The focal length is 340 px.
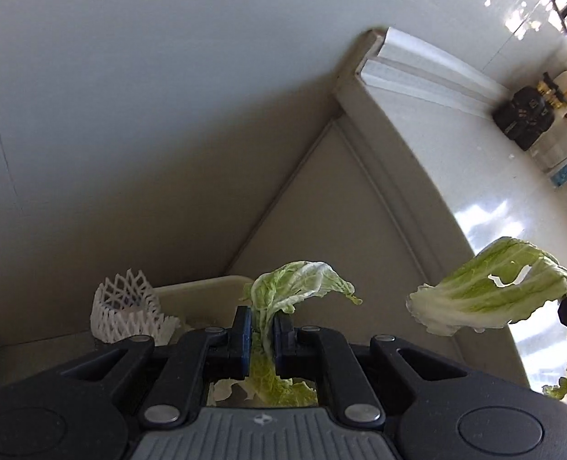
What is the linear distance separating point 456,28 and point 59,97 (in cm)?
39.0

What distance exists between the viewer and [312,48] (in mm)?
258

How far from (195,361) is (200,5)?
0.210 m

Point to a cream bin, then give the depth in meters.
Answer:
(200,293), 0.418 meters

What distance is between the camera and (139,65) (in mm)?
200

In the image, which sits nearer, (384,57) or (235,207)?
(384,57)

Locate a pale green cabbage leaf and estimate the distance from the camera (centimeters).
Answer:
(296, 286), 14.2 centimeters

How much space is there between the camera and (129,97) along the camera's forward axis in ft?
0.723

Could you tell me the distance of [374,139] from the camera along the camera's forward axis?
291 mm

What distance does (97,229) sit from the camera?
0.348 m

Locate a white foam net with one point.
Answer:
(127, 309)

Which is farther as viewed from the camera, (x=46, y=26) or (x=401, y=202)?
(x=401, y=202)

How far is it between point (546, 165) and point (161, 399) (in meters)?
0.744

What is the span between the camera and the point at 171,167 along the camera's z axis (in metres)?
0.319

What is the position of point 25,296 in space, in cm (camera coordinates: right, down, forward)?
(-39.2, 10.1, 39.3)

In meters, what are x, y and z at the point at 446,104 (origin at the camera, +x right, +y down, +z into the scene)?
(0.220, -0.168, 0.389)

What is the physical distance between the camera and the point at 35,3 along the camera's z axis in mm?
117

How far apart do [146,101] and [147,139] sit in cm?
4.3

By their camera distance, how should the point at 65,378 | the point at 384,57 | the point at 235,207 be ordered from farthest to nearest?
the point at 235,207 → the point at 384,57 → the point at 65,378

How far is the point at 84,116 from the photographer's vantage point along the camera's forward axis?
0.696 ft
